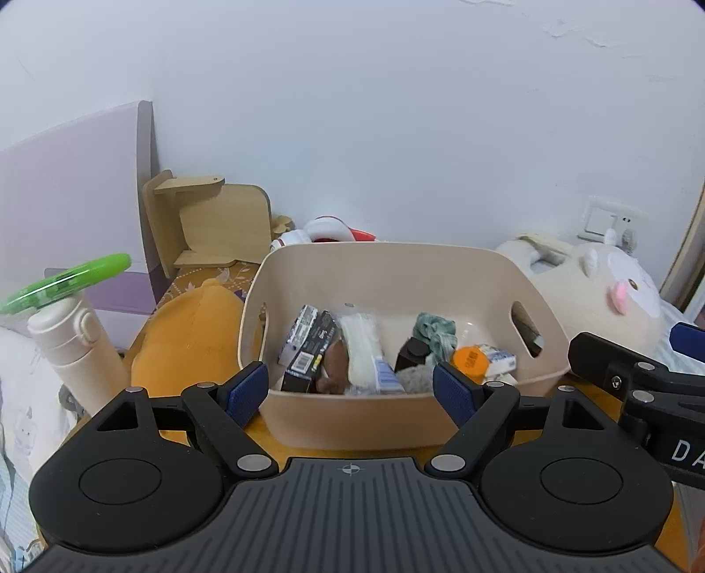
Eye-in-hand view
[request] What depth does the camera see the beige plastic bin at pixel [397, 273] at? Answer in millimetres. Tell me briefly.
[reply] It's about 396 mm away.
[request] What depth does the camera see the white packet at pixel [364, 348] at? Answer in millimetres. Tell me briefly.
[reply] It's about 283 mm away.
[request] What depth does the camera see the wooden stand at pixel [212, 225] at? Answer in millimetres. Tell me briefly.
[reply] It's about 494 mm away.
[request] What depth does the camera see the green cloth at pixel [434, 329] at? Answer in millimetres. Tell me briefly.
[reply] It's about 352 mm away.
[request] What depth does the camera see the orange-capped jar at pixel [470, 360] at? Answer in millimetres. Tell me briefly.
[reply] It's about 287 mm away.
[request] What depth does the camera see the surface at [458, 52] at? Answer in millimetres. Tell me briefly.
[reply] It's about 363 mm away.
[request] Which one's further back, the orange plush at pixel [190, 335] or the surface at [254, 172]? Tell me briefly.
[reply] The surface at [254, 172], by depth.
